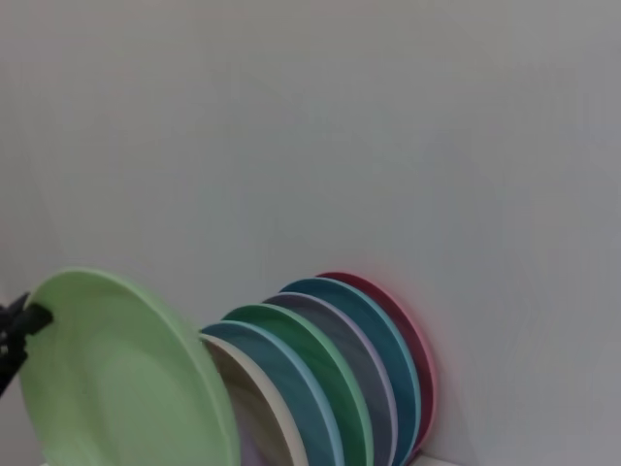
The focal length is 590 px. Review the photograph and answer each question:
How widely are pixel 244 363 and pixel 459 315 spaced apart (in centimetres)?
19.9

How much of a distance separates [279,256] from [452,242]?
0.692ft

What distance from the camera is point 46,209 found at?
959mm

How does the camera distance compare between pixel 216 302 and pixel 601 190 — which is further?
pixel 216 302

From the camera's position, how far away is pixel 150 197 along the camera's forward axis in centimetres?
76.1

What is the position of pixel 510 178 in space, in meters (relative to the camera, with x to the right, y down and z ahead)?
(0.143, -0.042, 0.437)

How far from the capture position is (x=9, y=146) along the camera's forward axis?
983mm

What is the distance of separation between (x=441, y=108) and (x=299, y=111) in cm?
14.9

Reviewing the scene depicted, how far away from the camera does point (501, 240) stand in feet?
1.50

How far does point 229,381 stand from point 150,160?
405 millimetres

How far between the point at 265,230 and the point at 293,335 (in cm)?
20.1

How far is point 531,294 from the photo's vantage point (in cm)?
45.2

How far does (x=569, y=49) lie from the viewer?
387 millimetres

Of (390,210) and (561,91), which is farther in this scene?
(390,210)

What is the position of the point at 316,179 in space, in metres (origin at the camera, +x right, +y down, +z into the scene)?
(0.000, -0.053, 0.564)

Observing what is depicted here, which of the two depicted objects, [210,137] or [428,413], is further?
[210,137]

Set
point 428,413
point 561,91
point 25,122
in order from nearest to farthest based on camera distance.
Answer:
point 561,91 < point 428,413 < point 25,122

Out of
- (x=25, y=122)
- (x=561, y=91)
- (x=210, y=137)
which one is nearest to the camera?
(x=561, y=91)

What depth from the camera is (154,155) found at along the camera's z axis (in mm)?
728

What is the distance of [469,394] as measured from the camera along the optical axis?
0.51 metres

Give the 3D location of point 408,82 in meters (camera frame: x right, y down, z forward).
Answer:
(0.073, -0.121, 0.468)

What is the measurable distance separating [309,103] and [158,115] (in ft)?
0.79

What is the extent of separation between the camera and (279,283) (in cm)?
64.3
